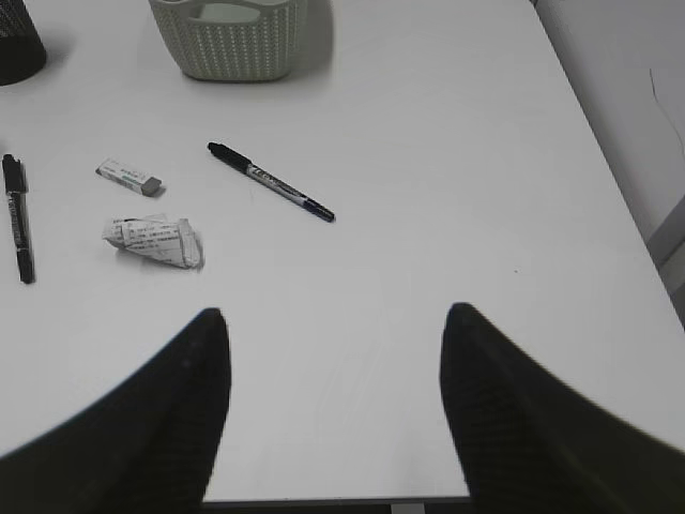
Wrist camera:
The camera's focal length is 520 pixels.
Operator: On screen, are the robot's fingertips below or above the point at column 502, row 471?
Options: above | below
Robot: above
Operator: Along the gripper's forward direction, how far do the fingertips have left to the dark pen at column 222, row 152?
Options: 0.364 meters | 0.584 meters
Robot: 0.364 meters
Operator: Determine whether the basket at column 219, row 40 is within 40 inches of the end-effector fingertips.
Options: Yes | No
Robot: Yes
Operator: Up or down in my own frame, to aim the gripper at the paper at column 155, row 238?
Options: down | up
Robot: down
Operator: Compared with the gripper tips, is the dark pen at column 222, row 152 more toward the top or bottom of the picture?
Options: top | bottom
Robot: top
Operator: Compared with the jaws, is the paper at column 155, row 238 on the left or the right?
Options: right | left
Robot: left
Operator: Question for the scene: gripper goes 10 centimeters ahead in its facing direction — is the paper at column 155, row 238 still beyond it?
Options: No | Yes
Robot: Yes
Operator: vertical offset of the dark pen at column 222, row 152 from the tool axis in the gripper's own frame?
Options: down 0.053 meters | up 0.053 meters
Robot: down 0.053 meters
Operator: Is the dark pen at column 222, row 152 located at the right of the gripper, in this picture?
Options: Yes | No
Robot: No
